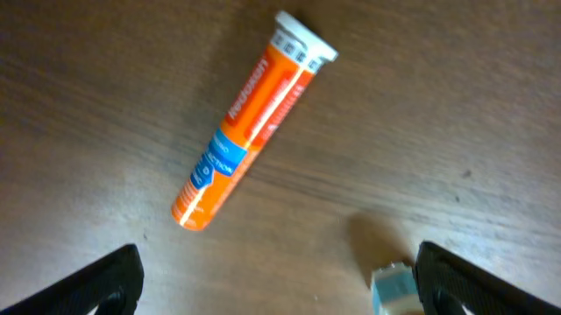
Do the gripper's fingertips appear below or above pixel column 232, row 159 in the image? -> Below.
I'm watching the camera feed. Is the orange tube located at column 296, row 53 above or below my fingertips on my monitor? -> Above.
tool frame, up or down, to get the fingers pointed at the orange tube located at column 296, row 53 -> up
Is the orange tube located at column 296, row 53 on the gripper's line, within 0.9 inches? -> No.
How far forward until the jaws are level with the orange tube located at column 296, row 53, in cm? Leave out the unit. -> 7.0
